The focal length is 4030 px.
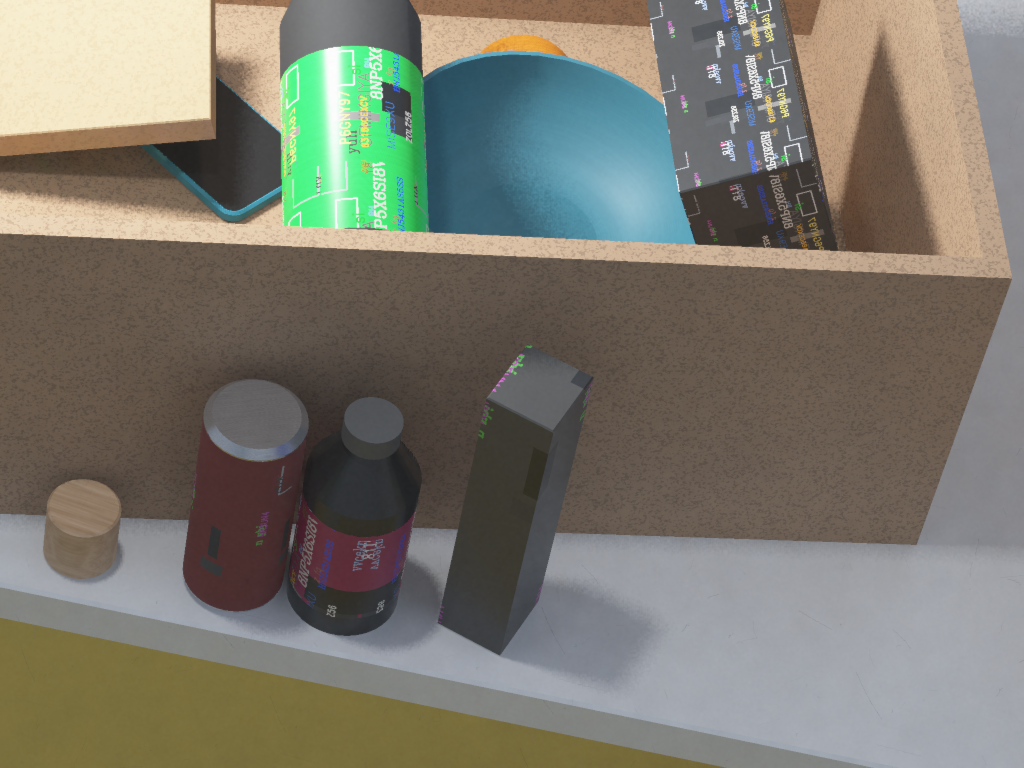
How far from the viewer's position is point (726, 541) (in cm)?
218.2

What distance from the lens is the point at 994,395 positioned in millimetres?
2279

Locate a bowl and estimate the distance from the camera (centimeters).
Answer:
(548, 152), 225.5 centimeters

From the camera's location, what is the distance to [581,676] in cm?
210.9

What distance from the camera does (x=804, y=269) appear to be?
2.017m

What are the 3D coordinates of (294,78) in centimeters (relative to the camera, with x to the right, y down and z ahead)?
(-11.4, -16.0, 211.5)

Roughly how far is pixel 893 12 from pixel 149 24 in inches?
16.42

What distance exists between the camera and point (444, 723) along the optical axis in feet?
10.519

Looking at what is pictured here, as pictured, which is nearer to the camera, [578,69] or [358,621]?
[358,621]

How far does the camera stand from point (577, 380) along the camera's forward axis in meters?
1.993

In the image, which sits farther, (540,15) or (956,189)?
(540,15)

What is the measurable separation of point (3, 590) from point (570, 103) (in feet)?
1.403

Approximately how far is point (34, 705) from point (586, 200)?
1065 mm

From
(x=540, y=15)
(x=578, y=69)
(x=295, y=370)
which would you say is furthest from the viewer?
(x=540, y=15)

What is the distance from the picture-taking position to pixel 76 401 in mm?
2056

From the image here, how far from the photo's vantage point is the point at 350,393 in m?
2.067

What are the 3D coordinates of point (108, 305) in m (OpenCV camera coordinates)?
(-0.200, -0.039, 2.001)

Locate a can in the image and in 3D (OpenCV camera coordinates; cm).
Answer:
[244, 494], at (-13.4, 5.5, 202.4)

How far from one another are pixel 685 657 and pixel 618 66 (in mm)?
433
